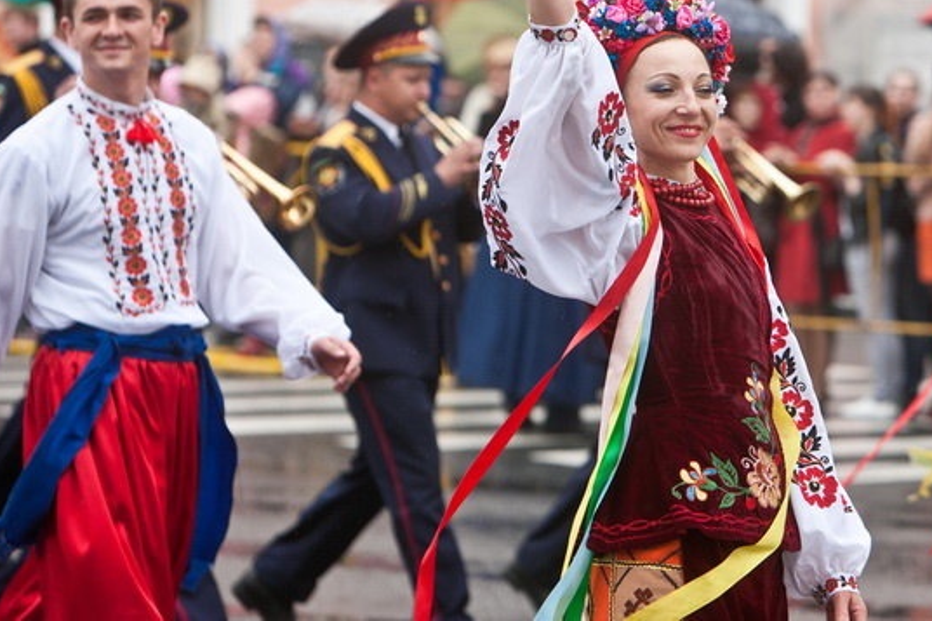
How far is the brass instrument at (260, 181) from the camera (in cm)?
1205.4
